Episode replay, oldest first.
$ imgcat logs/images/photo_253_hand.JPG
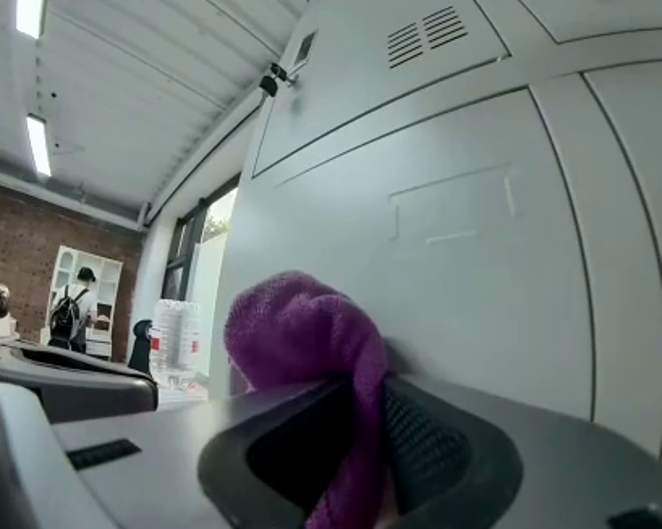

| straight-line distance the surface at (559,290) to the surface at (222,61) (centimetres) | 210.9 |
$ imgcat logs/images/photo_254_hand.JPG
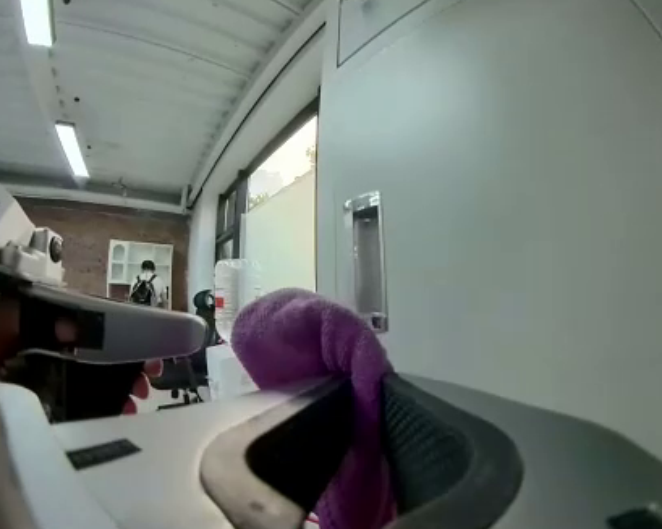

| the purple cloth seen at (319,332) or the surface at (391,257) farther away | surface at (391,257) |
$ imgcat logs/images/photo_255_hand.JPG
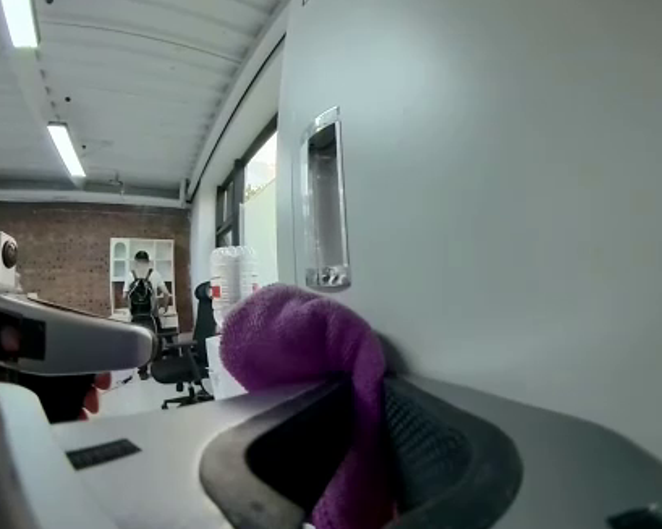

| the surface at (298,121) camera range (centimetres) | 16.5 |
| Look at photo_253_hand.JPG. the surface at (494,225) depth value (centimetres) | 8.9 |
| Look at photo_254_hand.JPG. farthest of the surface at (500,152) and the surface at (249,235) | surface at (249,235) |
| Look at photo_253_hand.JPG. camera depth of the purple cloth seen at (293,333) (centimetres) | 10.9 |
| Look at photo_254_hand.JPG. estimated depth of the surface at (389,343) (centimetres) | 16.3 |
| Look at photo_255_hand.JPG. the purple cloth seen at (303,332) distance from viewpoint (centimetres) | 10.8 |
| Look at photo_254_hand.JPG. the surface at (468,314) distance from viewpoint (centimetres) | 12.0 |
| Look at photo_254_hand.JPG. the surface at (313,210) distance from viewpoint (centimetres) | 162.7 |
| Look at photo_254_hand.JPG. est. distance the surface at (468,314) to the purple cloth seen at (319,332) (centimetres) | 8.1 |
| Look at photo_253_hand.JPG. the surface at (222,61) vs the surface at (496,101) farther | surface at (222,61) |
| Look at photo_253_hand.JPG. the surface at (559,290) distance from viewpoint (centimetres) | 6.7 |
